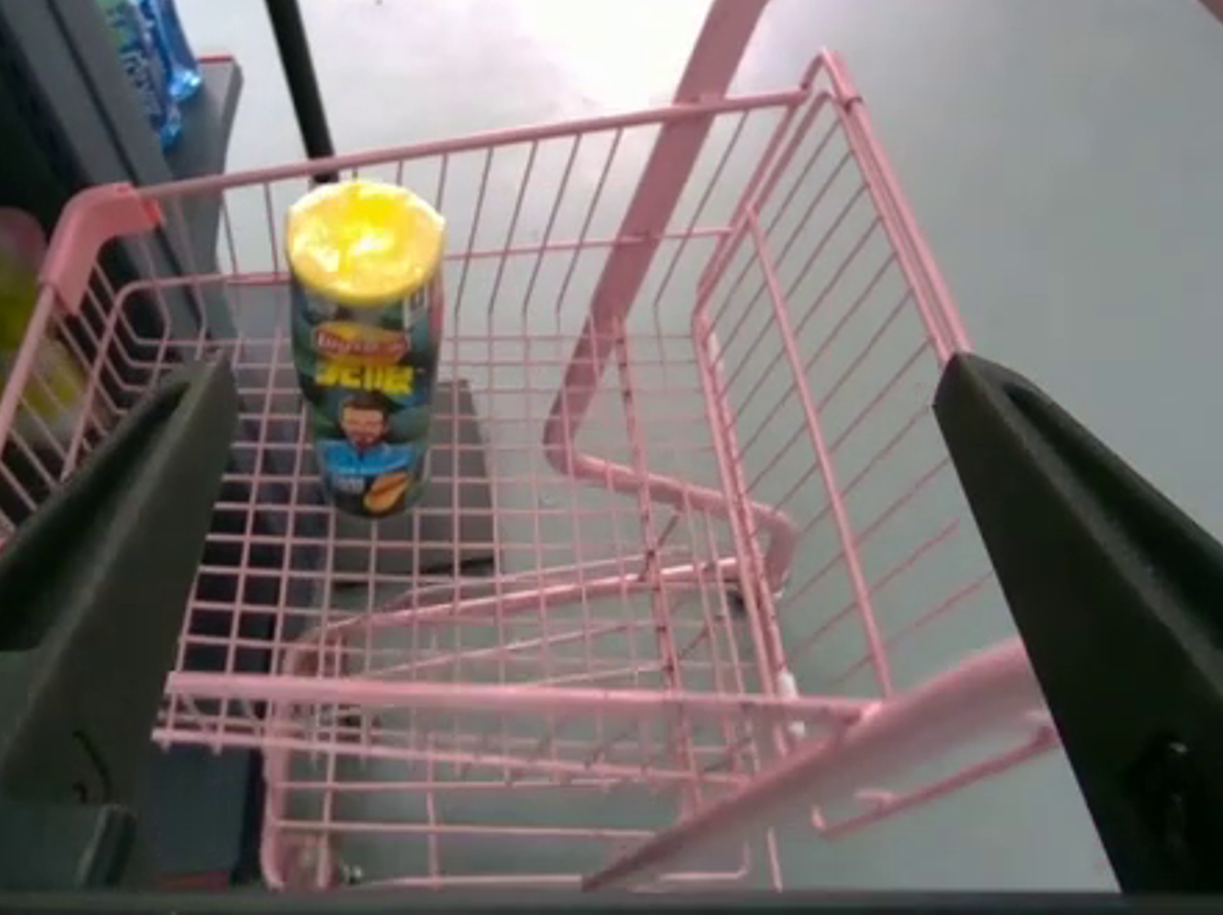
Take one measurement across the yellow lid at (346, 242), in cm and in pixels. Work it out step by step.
True size ≈ 5.8 cm
Edges: (289, 242), (442, 242)
Size in the image = 442 − 289 = 153 px
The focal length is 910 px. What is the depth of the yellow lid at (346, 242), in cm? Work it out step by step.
Distance from the camera = focal length × true size ÷ size in the image = 910 × 5.8 ÷ 153 = 34.5 cm
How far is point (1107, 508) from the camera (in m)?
0.091
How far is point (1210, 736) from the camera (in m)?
0.071
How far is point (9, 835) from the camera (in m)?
0.061
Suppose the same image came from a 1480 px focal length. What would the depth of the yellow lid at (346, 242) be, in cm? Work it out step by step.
Distance from the camera = focal length × true size ÷ size in the image = 1480 × 5.8 ÷ 153 = 56.1 cm
